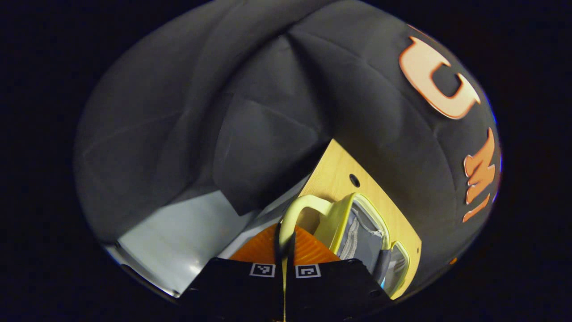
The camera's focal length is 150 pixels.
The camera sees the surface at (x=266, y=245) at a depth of 0.094 m.
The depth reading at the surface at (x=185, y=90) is 0.250 m.
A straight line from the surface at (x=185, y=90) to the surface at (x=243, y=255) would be 0.401 m long.
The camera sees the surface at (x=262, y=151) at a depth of 0.635 m.
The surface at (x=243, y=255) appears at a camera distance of 0.077 m.
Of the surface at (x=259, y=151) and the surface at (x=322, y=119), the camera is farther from the surface at (x=259, y=151).
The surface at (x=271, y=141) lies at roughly 0.604 m from the camera.
